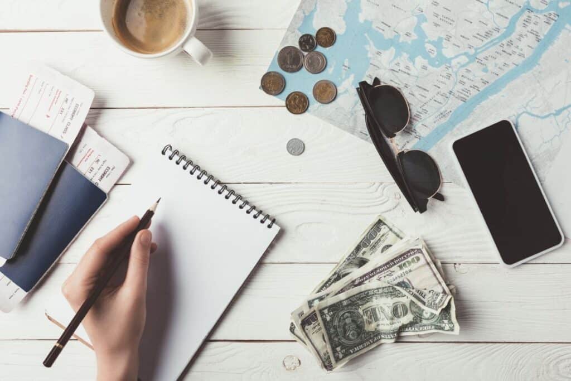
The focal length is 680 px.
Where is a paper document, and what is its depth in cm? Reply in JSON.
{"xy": [52, 102], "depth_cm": 68.6}
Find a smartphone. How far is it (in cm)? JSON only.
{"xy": [508, 193], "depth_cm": 68.0}
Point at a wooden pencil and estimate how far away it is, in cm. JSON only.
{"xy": [99, 286], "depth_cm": 63.2}
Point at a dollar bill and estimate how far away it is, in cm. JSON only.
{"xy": [375, 298], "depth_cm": 68.1}
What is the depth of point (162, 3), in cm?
66.2
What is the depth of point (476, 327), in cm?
68.6
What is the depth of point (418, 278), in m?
0.679
